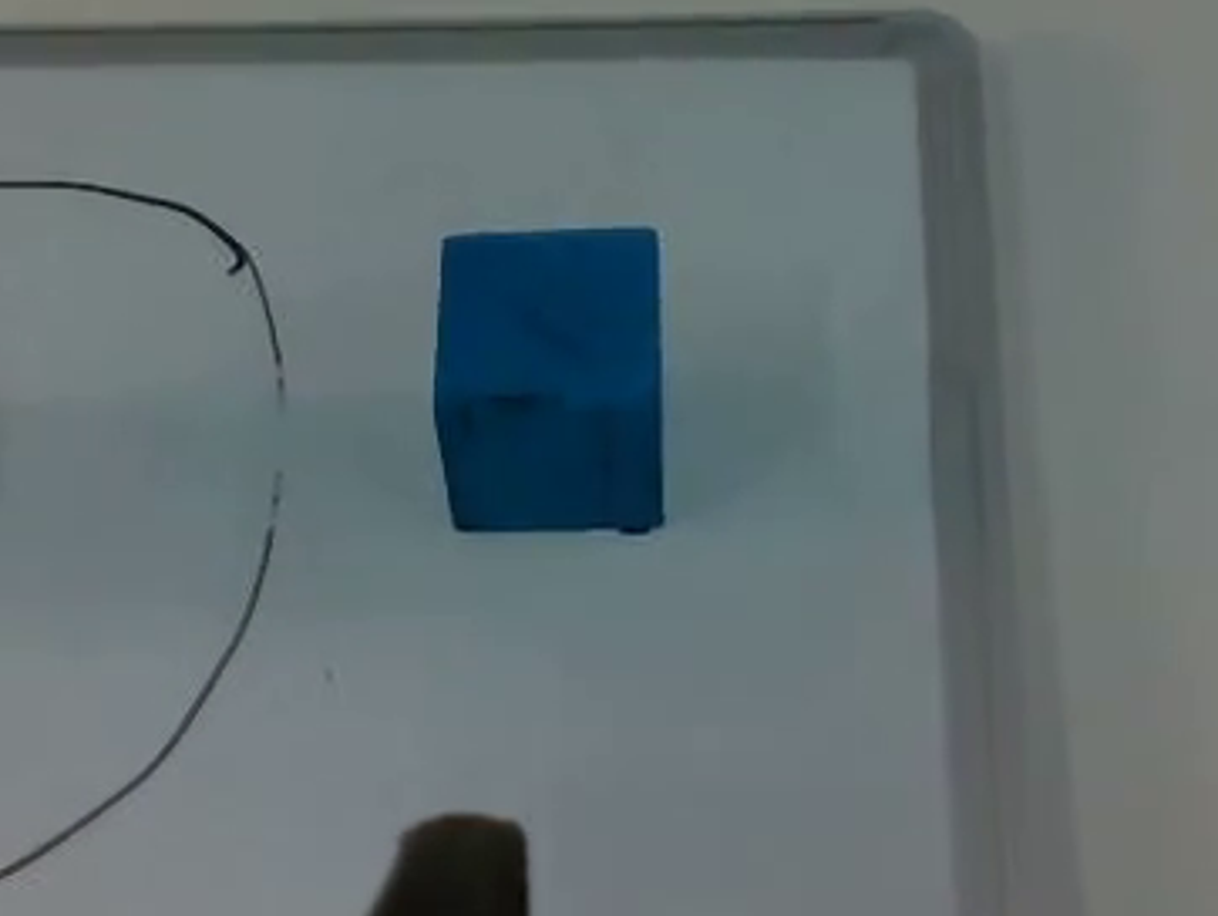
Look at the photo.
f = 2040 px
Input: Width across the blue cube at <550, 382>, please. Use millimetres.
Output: 48
